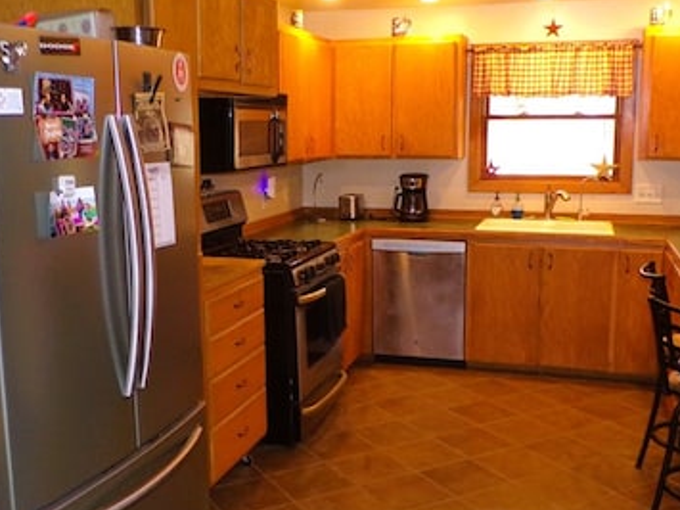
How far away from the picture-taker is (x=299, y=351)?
376cm

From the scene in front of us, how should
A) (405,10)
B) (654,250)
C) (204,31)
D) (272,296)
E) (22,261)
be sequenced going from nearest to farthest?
1. (22,261)
2. (204,31)
3. (272,296)
4. (654,250)
5. (405,10)

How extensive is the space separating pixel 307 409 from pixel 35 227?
2.30 metres

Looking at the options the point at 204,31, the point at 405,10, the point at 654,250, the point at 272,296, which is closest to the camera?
the point at 204,31

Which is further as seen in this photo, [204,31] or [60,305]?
[204,31]

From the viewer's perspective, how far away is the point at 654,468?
3617 mm

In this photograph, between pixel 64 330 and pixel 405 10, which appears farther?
pixel 405 10

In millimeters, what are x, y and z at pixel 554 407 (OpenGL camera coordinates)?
(1200, -853, -4394)

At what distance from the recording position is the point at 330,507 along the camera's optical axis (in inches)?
128

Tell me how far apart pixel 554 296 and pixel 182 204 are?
9.90ft

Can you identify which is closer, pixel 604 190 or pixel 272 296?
pixel 272 296

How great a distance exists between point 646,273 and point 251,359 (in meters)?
1.74

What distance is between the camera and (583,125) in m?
5.33

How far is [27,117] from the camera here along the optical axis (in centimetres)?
174

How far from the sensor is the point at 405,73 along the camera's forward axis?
520cm

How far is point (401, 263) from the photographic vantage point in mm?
5047

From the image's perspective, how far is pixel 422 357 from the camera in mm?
5120

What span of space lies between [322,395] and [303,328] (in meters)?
0.46

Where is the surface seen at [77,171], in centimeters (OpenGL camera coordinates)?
(-64, 20, -189)

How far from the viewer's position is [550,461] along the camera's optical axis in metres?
3.69

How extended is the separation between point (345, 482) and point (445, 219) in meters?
2.53

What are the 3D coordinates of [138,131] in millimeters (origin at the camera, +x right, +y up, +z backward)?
(-555, 341, -2142)

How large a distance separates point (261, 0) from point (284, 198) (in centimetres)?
211
